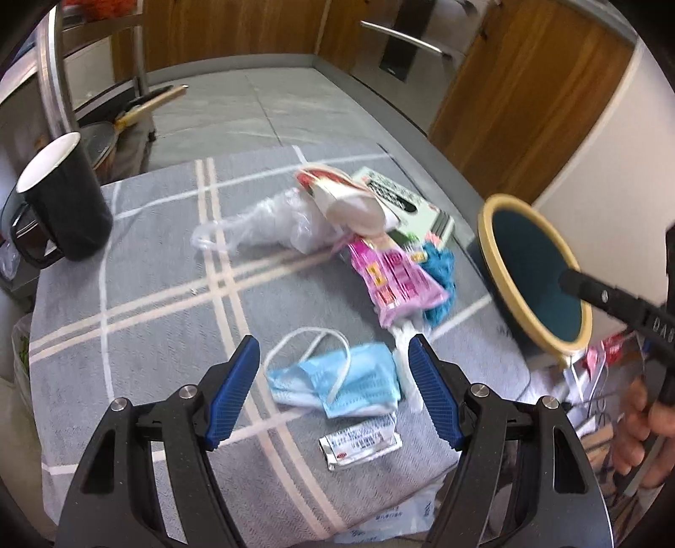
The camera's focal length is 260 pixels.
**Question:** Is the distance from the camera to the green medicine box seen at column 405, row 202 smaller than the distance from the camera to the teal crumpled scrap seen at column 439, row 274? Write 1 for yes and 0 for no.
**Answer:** 0

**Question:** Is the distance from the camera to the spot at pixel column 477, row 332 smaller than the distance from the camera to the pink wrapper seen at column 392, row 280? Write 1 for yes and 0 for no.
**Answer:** 0

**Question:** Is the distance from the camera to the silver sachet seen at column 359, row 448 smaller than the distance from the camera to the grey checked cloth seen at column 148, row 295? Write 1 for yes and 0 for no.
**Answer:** 1

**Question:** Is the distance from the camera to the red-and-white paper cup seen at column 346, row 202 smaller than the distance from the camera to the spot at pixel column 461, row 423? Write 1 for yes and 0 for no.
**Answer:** 0

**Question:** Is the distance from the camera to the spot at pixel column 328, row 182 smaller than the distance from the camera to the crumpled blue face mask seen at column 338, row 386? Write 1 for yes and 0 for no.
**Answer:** 0

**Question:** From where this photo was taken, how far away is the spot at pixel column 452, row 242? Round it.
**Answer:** 28 cm

